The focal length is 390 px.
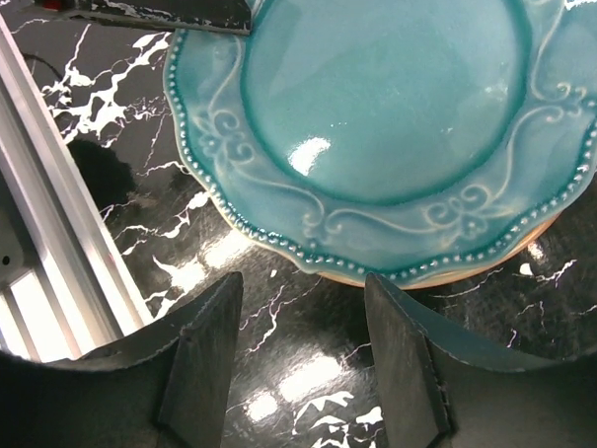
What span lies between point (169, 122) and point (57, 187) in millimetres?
92

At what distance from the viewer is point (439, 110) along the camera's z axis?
0.177 metres

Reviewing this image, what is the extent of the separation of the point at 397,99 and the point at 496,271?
101 mm

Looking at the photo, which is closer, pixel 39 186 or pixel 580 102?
pixel 580 102

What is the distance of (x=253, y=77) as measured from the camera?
0.656 ft

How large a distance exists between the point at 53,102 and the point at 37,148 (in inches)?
1.35

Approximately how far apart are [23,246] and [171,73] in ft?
0.525

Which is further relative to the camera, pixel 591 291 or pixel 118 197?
pixel 118 197

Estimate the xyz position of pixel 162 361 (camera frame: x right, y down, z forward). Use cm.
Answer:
(-2.5, 2.5, 7.1)

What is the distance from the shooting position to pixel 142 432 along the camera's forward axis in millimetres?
63

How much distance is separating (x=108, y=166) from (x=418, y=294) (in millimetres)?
210

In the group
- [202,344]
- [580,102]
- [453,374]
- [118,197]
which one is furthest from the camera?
[118,197]

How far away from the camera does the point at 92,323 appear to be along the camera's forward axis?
0.810 feet

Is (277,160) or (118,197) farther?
(118,197)

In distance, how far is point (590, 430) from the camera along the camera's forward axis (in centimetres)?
3.6

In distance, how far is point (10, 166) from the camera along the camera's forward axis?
0.271 metres

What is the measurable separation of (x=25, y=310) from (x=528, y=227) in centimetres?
30.1

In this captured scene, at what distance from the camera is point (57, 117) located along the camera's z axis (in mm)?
269

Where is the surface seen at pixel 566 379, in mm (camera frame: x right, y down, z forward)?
(28, 16, 39)

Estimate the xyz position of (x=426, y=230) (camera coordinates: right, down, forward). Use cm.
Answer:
(5.5, 0.3, 16.5)

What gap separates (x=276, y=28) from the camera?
200 mm

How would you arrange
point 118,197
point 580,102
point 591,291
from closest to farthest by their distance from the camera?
point 580,102 → point 591,291 → point 118,197

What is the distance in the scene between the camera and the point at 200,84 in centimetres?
19.7
